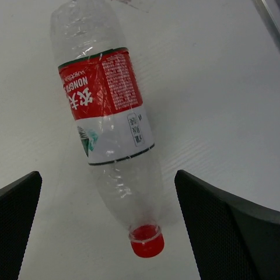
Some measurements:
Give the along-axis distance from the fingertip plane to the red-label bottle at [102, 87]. Approximately 62mm.
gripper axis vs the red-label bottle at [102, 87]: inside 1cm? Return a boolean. False
